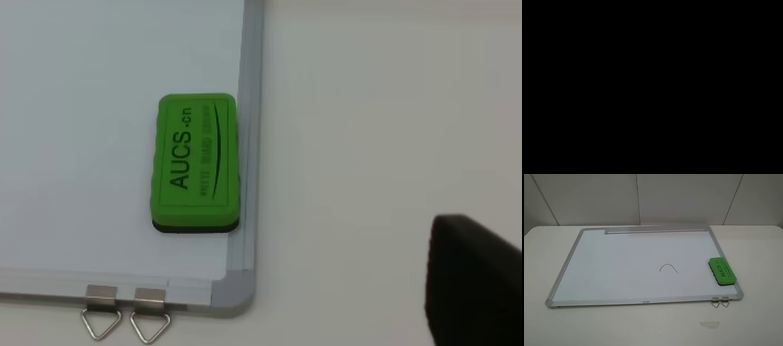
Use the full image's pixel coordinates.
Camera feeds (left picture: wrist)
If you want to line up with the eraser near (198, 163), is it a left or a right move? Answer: Right
